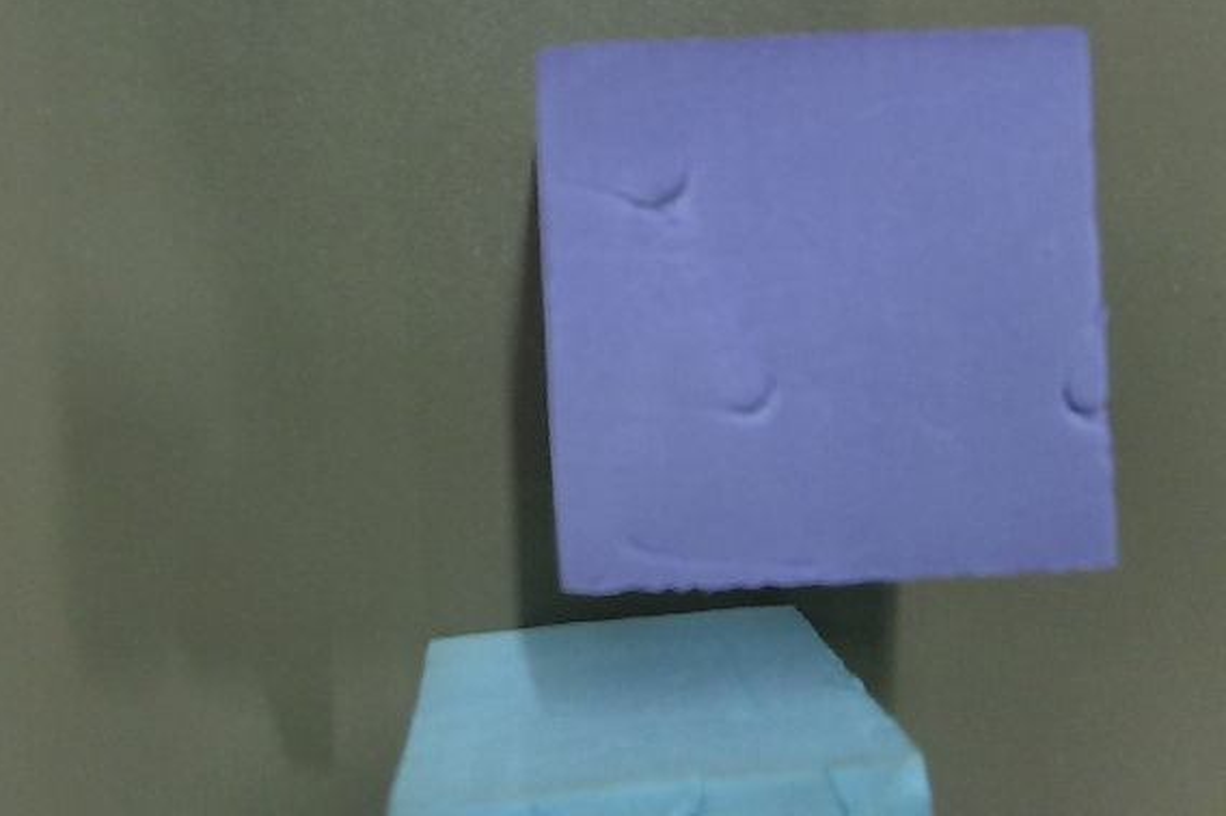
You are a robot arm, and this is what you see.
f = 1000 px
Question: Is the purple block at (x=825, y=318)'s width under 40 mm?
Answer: no

